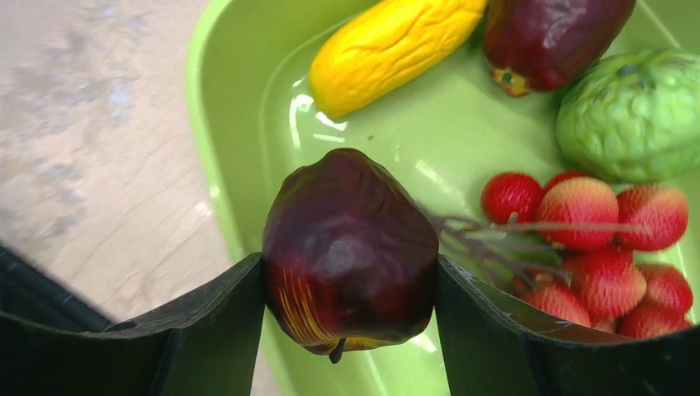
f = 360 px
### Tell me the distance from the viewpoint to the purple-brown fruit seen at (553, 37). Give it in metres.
Around 0.176 m.

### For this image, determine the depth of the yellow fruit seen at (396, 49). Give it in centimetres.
The camera is 20.1 cm from the yellow fruit seen at (396, 49).

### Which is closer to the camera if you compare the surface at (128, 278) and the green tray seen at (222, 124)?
The green tray seen at (222, 124), it seems.

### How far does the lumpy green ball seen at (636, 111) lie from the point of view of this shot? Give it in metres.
About 0.172 m from the camera.

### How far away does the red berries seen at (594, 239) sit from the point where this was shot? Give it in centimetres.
It's roughly 18.5 cm from the lens.

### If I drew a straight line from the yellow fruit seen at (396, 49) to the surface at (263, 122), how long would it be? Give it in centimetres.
roughly 9.7 cm

